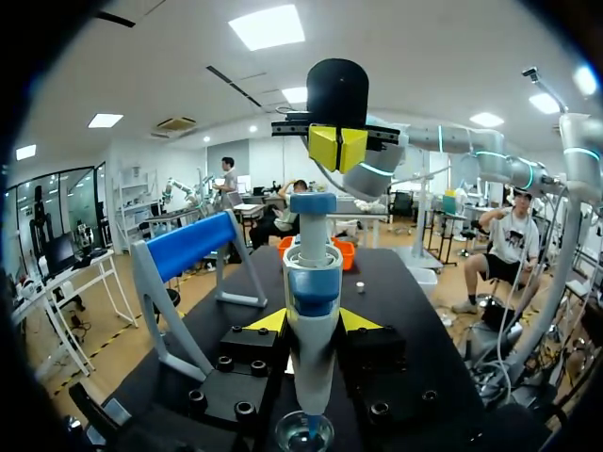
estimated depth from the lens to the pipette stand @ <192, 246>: 0.32 m
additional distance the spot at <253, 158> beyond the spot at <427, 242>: 2.12 m
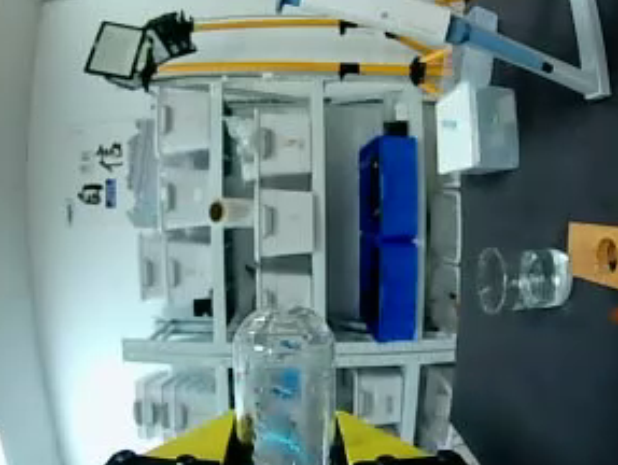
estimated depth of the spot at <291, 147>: 1.83 m
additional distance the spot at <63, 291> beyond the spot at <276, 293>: 0.49 m
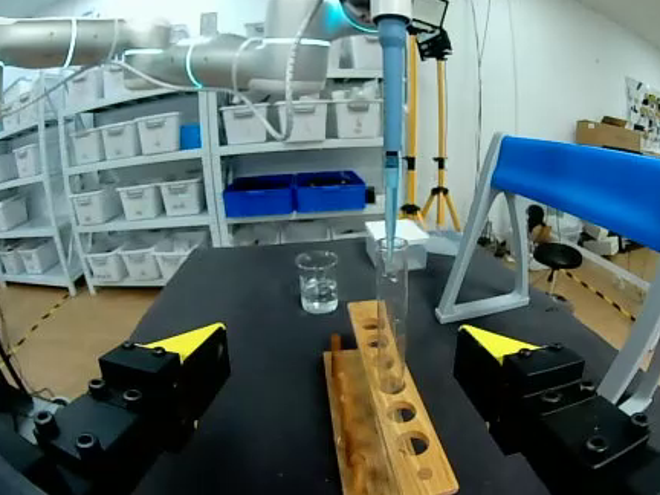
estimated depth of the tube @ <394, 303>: 0.21 m
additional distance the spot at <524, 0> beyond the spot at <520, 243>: 1.52 m
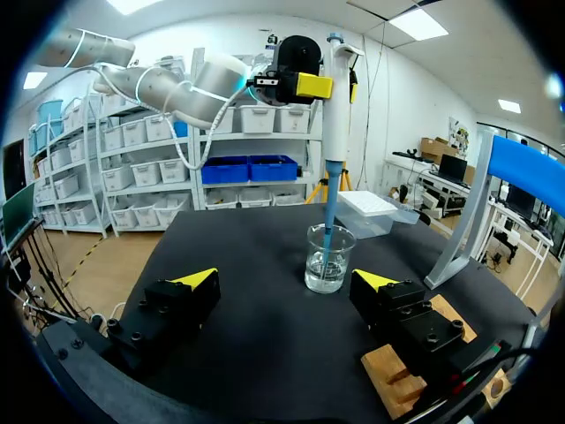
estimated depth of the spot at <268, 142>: 2.03 m
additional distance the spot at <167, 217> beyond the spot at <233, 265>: 1.22 m
